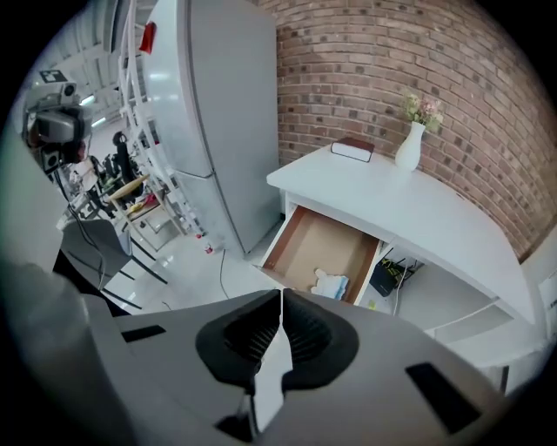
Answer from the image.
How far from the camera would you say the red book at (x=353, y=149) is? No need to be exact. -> Maybe 0.46 m.
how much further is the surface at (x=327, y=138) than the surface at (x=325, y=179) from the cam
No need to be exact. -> The surface at (x=327, y=138) is farther by 0.38 m.
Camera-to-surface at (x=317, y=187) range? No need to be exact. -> About 0.33 m from the camera.
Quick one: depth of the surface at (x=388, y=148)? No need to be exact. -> Its depth is about 0.57 m.
